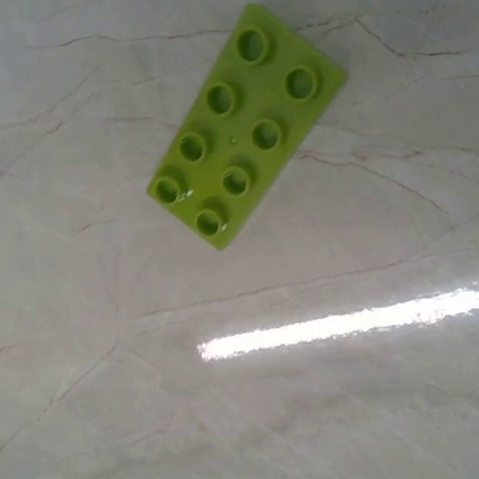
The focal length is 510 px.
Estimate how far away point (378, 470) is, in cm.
19.5
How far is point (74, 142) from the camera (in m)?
0.174
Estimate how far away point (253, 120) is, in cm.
14.3
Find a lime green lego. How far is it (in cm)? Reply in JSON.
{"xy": [268, 87], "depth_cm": 13.8}
